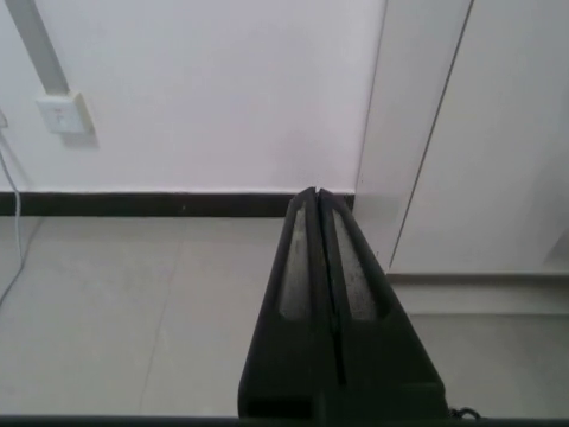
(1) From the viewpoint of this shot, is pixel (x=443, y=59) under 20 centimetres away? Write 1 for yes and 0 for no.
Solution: 0
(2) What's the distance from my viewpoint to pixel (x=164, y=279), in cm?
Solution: 65.8 centimetres
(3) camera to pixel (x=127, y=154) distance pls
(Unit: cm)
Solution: 66.5 centimetres
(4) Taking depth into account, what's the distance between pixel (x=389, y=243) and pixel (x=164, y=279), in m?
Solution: 0.384 metres
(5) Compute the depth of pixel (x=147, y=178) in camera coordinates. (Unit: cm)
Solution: 69.8 centimetres
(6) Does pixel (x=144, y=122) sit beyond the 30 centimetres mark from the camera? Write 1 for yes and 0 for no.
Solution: 1
